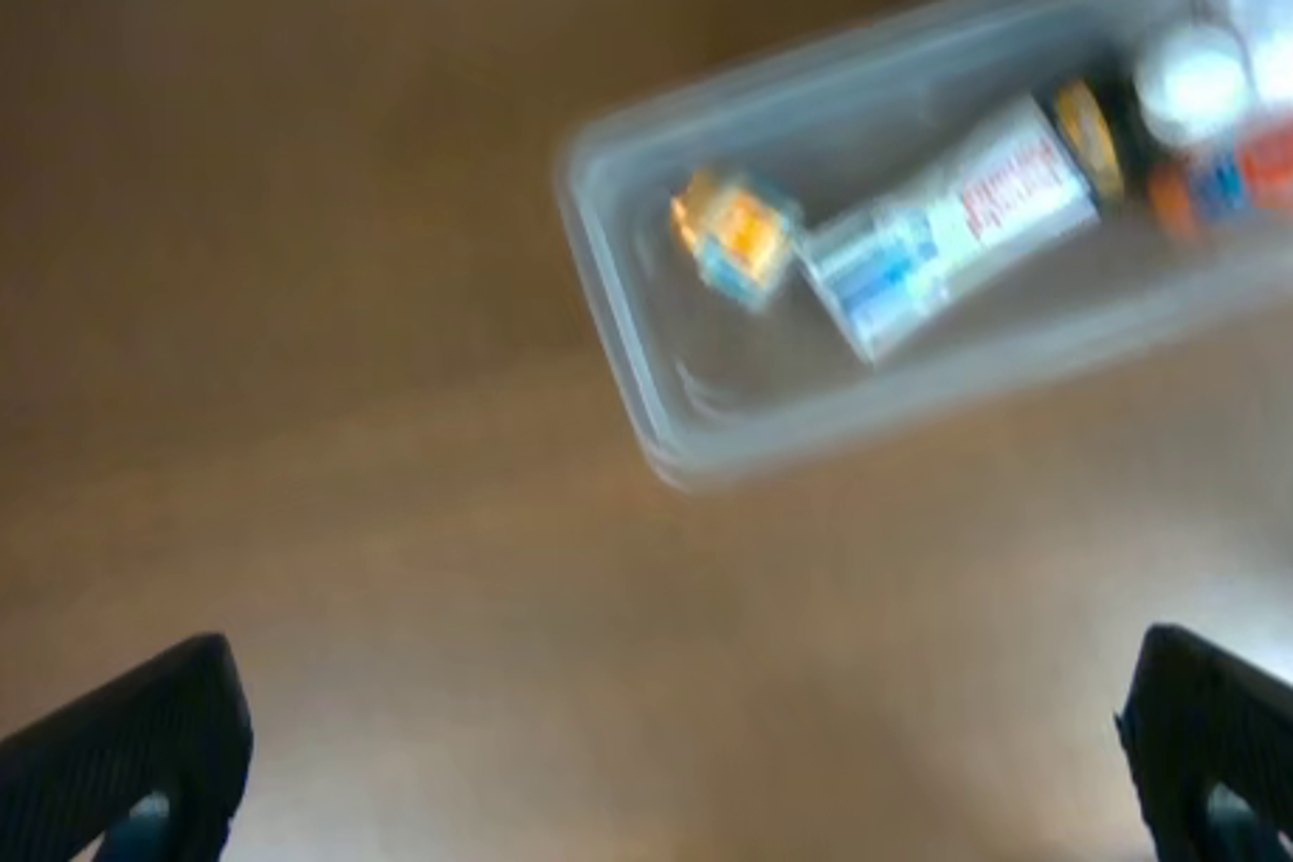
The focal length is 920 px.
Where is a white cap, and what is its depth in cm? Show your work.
Position in the image: (1190, 69)
Edges: (1179, 25), (1208, 140)
Size in pixels = √((1208 - 1179)² + (140 - 25)²) = 119 px
Actual size ≈ 4.5 cm
Distance from the camera = focal length × actual size / size in pixels = 920 × 4.5 / 119 = 34.8 cm
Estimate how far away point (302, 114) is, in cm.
44.2
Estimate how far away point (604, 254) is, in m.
0.437
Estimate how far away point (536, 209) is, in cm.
43.8
